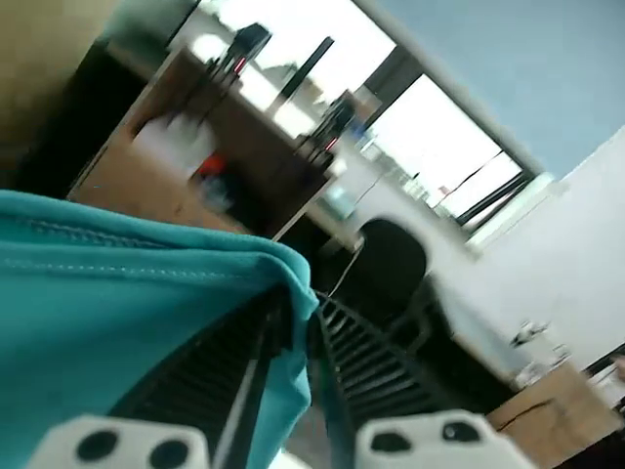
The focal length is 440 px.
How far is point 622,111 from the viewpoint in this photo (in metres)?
2.44

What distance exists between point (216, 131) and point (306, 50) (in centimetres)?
96.4

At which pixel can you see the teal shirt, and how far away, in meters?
(118, 322), 0.134 meters

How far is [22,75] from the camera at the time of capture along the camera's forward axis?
57.15 inches

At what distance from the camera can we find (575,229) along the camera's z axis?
8.809 ft

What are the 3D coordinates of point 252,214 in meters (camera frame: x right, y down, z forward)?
(-0.225, -0.057, 1.826)

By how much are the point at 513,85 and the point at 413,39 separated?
60.6 centimetres

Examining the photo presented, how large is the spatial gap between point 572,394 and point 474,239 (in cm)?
122.1

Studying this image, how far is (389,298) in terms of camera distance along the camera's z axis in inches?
85.03

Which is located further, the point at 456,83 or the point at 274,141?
the point at 456,83

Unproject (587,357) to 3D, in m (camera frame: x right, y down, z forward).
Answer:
(1.832, 0.842, 2.906)

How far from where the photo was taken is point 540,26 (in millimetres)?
2350

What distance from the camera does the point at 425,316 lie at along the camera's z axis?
2.20m

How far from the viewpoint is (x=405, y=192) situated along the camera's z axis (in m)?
2.68

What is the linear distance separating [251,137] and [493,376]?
1671 millimetres

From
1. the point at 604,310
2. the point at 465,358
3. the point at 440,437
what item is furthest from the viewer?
the point at 604,310

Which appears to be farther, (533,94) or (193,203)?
(533,94)

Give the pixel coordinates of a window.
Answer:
(391, 107)

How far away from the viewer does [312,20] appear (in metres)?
2.43
